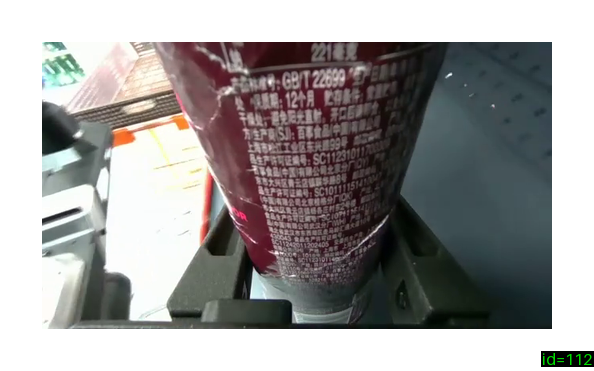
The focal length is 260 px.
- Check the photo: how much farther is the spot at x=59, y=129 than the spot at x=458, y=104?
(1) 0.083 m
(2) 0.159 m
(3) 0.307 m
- 2
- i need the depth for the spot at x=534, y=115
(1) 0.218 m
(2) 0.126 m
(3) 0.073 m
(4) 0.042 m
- 1
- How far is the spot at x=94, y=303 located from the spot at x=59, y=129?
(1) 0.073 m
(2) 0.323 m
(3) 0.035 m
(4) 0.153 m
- 2
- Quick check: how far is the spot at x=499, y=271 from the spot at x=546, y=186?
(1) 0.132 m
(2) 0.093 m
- 2
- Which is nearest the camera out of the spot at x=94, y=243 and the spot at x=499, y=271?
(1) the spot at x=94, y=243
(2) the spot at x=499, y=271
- 2
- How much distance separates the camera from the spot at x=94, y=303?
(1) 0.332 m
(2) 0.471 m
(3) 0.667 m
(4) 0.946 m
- 1
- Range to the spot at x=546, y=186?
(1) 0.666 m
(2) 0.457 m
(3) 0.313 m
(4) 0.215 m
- 4
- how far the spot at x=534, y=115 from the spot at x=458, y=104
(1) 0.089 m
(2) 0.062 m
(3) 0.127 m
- 1
